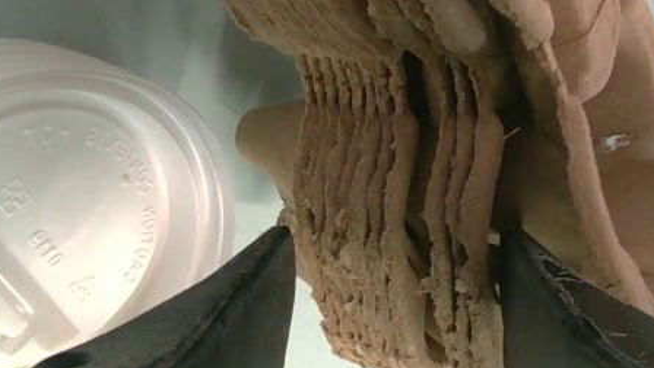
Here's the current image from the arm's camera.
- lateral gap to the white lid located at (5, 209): Left by 79 millimetres.
